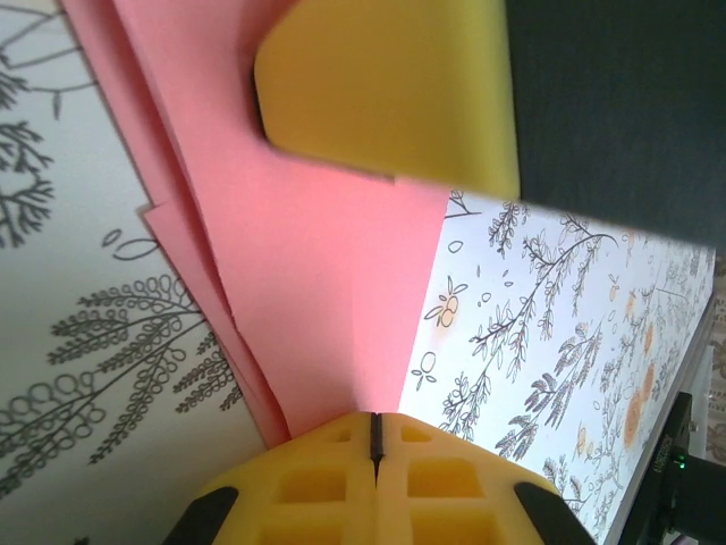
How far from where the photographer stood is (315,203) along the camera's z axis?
81 mm

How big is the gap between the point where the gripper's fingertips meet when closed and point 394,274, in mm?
35

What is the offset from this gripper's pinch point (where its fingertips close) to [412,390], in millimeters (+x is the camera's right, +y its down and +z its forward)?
(9, -5, 16)

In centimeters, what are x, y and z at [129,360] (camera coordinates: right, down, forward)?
(-3.3, 1.2, 6.1)

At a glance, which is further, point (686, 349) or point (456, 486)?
point (686, 349)

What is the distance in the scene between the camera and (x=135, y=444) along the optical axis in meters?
0.062

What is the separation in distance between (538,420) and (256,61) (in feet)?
0.531

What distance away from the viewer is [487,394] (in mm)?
138

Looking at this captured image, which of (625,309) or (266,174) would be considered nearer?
(266,174)

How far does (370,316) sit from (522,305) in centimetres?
7.5

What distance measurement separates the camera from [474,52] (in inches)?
1.75

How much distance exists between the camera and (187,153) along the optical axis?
0.063 meters

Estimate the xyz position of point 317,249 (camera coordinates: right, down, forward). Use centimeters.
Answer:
(-0.9, -0.4, 8.2)

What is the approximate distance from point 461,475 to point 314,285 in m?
0.041

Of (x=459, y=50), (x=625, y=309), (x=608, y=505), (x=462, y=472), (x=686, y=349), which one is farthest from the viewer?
(x=686, y=349)

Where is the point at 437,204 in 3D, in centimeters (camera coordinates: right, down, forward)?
(1.7, -1.7, 10.8)

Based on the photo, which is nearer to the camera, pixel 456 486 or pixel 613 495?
pixel 456 486

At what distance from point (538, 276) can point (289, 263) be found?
0.108 metres

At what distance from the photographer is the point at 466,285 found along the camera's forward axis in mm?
122

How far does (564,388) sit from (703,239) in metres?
0.159

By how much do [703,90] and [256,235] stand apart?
6.0 cm

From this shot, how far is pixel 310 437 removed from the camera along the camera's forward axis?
7.9 centimetres

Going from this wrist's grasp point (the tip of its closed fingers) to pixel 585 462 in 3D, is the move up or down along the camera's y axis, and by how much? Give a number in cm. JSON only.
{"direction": "down", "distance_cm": 6.3}

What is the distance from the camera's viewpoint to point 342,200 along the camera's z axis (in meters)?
0.085

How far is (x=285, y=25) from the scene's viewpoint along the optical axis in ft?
0.193

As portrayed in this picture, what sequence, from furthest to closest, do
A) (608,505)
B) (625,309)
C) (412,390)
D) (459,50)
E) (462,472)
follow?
1. (608,505)
2. (625,309)
3. (412,390)
4. (462,472)
5. (459,50)

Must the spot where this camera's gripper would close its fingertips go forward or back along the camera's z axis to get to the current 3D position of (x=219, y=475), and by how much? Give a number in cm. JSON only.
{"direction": "back", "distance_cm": 2.1}
